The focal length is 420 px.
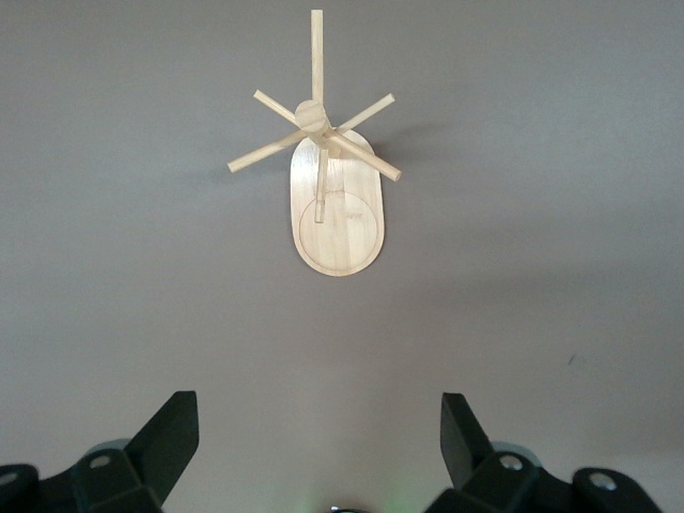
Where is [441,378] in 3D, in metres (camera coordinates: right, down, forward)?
(0.157, 0.191, 0.671)

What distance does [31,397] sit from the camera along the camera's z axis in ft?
2.277

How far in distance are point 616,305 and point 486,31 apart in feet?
1.495

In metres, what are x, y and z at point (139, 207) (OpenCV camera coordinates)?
(-0.317, -0.082, 0.634)

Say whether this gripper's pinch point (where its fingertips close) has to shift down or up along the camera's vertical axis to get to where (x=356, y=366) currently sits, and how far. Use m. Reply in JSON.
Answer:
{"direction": "down", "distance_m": 0.108}

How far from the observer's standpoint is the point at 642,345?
2.133ft

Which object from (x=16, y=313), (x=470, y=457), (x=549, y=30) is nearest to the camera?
(x=470, y=457)

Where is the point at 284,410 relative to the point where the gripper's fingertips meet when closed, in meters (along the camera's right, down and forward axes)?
(-0.090, 0.187, 0.523)

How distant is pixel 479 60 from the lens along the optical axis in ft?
1.923

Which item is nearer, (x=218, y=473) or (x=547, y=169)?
(x=547, y=169)

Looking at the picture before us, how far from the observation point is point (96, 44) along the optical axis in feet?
1.949

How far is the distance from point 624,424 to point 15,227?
102.8 centimetres

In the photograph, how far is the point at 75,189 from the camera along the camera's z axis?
63.1 cm

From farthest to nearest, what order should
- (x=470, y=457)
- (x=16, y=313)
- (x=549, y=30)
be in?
(x=16, y=313) > (x=549, y=30) > (x=470, y=457)

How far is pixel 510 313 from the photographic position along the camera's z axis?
0.649 metres

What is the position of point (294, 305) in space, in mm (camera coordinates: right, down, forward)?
(-80, 70, 656)

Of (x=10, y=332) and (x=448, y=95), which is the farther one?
(x=10, y=332)

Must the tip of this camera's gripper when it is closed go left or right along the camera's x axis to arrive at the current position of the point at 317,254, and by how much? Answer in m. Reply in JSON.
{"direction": "left", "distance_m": 0.031}

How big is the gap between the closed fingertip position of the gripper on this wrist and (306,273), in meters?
0.487

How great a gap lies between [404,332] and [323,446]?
0.241 m

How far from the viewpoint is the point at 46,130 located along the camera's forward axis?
0.617 m

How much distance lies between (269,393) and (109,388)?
271mm

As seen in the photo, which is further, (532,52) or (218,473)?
(218,473)

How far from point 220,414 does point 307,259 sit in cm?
30.6

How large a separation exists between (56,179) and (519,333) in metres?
0.760

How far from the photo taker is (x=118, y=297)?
660 millimetres

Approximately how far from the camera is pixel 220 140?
61.4 centimetres
